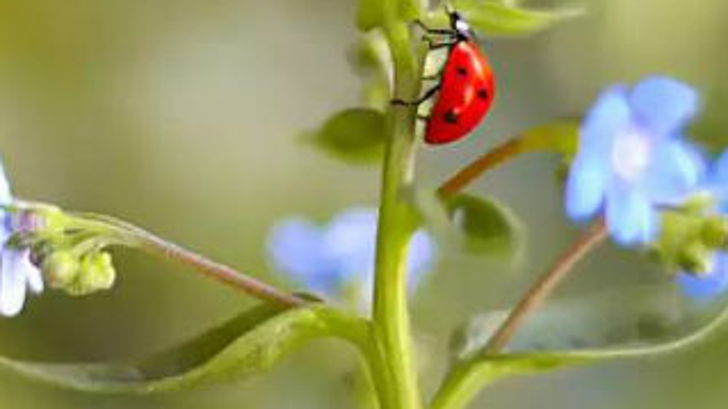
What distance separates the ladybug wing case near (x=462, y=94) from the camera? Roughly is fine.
6 inches
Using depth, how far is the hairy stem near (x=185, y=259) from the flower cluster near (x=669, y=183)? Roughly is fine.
1 inch
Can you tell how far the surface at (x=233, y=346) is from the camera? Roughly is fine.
6 inches
